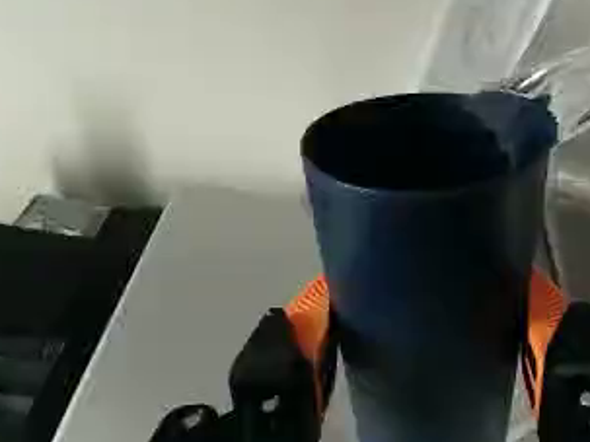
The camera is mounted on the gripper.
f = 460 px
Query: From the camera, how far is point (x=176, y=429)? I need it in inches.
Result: 5.2
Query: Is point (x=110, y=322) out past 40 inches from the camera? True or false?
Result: False
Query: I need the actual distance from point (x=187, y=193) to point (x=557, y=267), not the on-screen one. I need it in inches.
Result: 16.6
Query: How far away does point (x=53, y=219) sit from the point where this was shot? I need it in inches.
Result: 23.6
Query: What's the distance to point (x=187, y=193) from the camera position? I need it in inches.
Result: 23.0
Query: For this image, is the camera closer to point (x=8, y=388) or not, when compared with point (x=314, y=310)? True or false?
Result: False
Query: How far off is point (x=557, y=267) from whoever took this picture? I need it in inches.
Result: 11.4
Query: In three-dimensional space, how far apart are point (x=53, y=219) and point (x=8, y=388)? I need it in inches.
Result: 6.9
